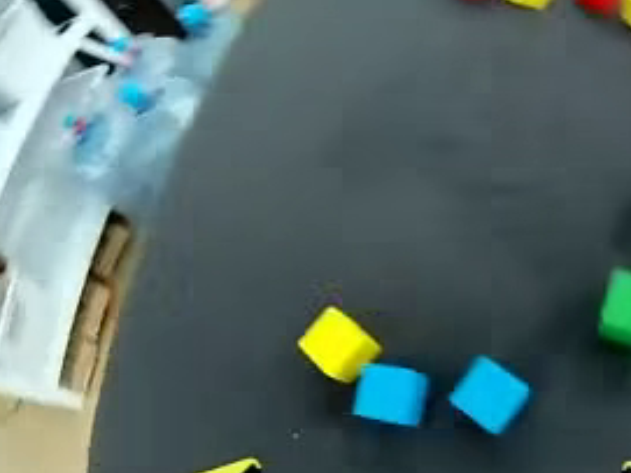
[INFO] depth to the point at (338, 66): 0.42 m
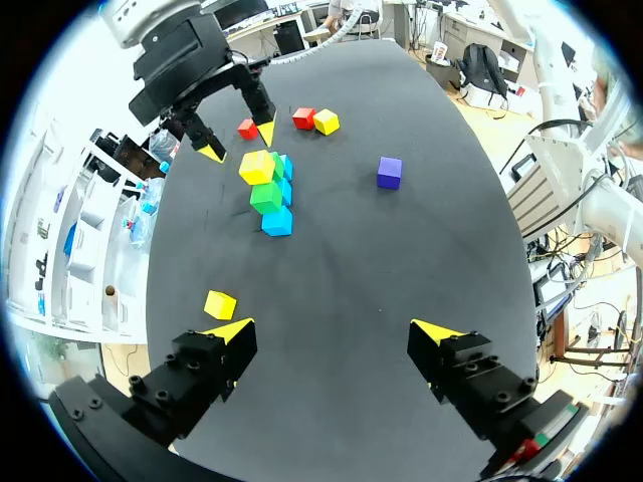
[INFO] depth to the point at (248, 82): 0.14 m
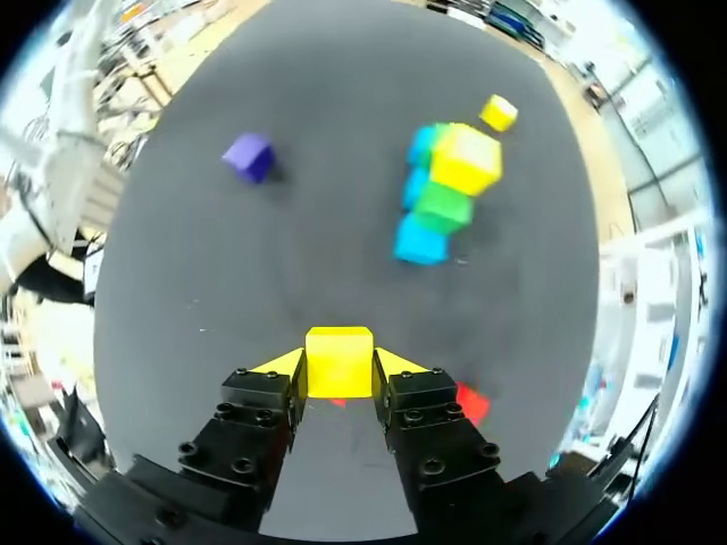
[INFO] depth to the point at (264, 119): 0.21 m
